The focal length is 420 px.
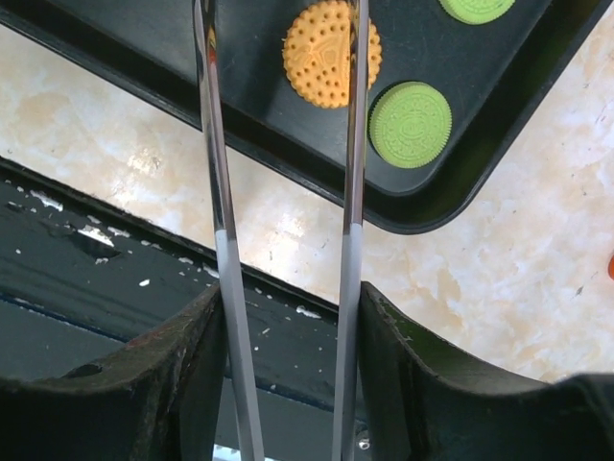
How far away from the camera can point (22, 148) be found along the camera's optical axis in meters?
0.198

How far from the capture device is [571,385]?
0.118ft

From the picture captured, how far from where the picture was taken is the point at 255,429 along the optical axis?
12.9 centimetres

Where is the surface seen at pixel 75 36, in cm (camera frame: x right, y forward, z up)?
(-9.8, 17.4, 8.2)

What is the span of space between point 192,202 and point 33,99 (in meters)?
0.087

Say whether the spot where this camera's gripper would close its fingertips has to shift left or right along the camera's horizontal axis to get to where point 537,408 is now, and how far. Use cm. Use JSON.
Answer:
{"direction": "right", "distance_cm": 2.7}

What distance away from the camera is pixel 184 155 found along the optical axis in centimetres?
21.4

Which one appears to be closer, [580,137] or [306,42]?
[306,42]

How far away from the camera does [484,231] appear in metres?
0.266

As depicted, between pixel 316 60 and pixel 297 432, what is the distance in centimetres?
24.3

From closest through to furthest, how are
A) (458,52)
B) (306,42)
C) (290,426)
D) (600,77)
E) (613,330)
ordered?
(306,42)
(458,52)
(600,77)
(290,426)
(613,330)

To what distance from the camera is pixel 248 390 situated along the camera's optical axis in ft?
0.423

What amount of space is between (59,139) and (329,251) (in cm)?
15.4

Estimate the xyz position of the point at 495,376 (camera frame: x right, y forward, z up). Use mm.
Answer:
(32, 71, -25)

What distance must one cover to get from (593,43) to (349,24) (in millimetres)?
147

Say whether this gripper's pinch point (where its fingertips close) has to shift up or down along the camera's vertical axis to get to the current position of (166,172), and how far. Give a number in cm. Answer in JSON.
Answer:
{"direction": "up", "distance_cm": 5.2}

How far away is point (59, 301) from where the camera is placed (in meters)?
0.225

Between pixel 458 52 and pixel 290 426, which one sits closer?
pixel 458 52

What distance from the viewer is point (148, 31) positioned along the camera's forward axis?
0.189 m

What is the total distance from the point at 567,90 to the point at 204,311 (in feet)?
0.801

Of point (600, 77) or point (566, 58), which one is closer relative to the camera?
point (566, 58)

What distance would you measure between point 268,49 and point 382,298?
0.139 m

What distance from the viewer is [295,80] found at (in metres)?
0.200

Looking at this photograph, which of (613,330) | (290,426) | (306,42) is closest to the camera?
(306,42)

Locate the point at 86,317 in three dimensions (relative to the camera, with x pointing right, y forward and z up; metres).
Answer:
(-0.124, 0.232, -0.049)

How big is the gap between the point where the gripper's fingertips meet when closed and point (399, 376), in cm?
7.2

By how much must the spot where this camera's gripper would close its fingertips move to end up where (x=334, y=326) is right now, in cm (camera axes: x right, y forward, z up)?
(2.2, 12.0, -4.0)
